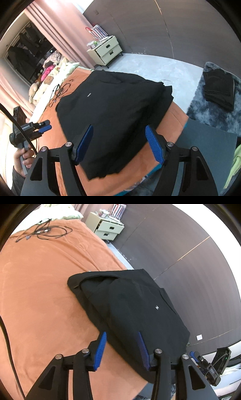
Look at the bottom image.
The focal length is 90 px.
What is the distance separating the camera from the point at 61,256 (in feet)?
0.75

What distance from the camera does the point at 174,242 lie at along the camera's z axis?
28.95 inches

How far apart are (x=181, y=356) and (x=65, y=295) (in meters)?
0.25

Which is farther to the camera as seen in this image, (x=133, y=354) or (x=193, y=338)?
(x=193, y=338)

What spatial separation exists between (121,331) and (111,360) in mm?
82

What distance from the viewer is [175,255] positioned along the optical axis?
809mm

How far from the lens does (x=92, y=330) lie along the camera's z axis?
0.20 metres

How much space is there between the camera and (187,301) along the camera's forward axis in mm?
933

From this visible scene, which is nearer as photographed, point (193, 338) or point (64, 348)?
point (64, 348)

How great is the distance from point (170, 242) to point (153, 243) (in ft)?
0.71

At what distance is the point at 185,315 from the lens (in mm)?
1012

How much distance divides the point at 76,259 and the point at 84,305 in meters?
0.17

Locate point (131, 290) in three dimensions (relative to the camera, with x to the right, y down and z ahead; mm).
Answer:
(30, -31, 248)

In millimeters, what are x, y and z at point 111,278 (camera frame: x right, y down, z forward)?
(-23, -62, 245)

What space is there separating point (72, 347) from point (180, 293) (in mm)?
1173

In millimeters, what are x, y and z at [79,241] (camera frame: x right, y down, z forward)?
(-169, -256, 298)

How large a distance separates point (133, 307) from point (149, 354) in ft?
0.51

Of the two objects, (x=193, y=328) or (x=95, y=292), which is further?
(x=193, y=328)

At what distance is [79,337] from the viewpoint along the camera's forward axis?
0.574 feet

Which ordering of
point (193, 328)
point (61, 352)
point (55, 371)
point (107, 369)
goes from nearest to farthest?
point (55, 371), point (61, 352), point (107, 369), point (193, 328)

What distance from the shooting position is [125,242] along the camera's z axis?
115.5 centimetres

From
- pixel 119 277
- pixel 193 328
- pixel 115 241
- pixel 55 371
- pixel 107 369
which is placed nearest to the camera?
pixel 55 371

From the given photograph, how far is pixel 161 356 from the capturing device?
65 mm
